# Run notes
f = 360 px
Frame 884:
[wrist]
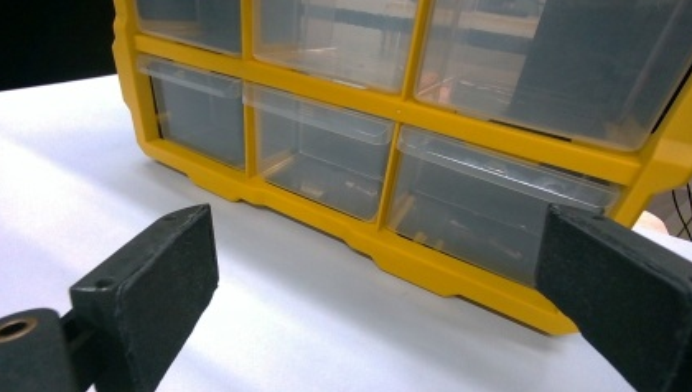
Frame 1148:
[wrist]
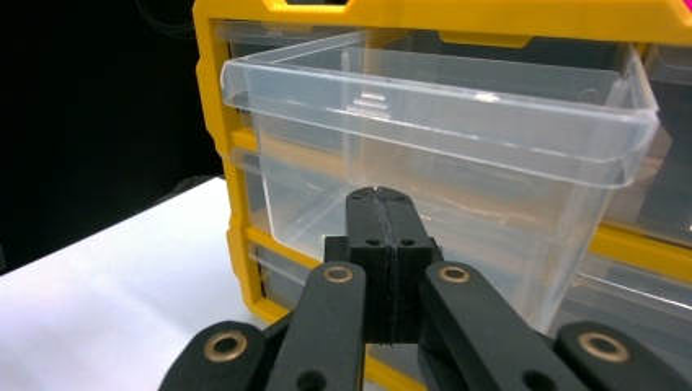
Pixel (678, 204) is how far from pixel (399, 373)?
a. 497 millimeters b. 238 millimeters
b

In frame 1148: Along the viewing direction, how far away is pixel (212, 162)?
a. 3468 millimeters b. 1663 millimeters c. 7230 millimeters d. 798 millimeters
b

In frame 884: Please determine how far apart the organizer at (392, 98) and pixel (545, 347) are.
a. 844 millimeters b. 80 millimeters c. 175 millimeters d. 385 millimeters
c

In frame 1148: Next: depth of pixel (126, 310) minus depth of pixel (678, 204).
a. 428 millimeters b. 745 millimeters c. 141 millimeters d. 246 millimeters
d

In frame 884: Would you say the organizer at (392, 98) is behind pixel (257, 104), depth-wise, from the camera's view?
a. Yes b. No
b

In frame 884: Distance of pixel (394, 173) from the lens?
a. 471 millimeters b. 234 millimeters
b

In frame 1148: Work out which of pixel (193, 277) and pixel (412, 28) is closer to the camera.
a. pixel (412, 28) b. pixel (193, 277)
a

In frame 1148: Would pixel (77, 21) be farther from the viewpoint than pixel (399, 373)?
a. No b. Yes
b

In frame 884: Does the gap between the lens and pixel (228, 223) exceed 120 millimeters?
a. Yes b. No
a

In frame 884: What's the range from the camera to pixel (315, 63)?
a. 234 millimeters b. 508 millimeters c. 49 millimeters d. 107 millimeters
a

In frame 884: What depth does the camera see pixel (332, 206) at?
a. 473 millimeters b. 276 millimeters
b

